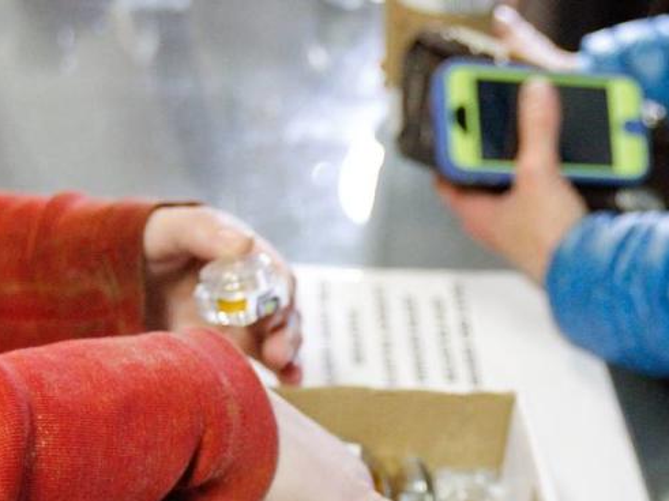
1. 31 mm of clearance, enough for the smartphone?
no
2. Roughly how long would you say the smartphone is?
~112 mm
